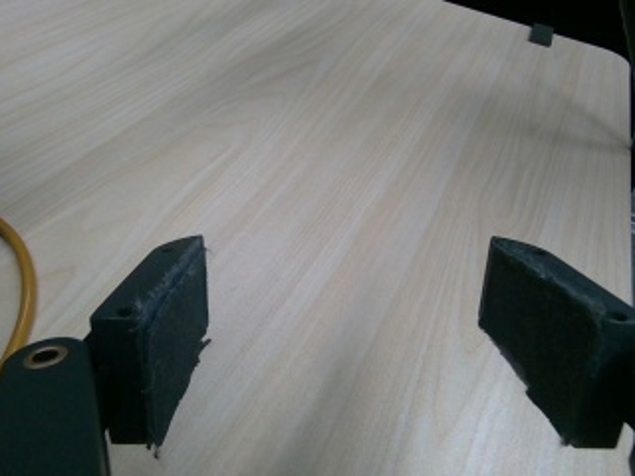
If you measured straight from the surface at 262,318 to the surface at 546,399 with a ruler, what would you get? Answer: 5in
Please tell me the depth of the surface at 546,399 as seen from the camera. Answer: 3in
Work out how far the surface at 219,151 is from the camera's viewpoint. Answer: 10in
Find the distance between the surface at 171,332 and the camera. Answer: 3in
